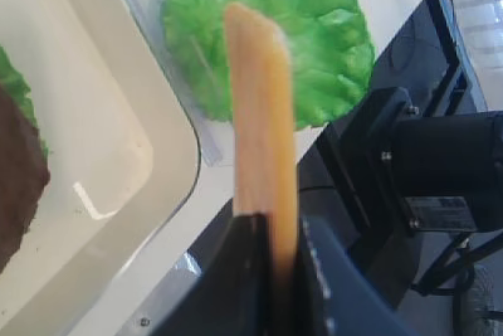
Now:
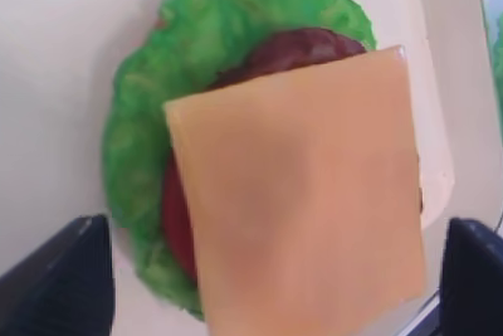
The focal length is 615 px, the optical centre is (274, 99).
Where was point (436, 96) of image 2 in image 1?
[109, 74]
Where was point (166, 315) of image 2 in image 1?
out of view
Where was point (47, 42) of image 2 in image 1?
out of view
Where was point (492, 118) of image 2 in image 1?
[163, 83]
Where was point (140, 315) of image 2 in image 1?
out of view
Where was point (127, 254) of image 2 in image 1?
out of view
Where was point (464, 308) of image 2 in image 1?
on the gripper
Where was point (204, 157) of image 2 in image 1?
out of view
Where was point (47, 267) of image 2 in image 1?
on the gripper
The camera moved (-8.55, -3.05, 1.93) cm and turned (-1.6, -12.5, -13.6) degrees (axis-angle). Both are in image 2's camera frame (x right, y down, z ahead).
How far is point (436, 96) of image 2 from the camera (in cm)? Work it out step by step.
Same point in image 1: (109, 74)
Lens distortion: small
Without the rotation = (109, 74) rotated by (1.6, 12.5, 13.6) degrees = (258, 37)
Shift in x = 258 - 436 = -178 px
Pixels from centre = 258 - 274 = -16 px
Depth = (focal length * move right - pixels from centre * move ahead) / shift = (615 * (-8.55) - (-16) * 1.93) / (-178) = (-5258.25 - (-30.88)) / (-178) = -5227.37 / (-178) = 29.4 cm
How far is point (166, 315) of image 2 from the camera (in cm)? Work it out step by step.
Same point in image 1: out of view, so can't triangulate
Depth ~ 20.8 cm
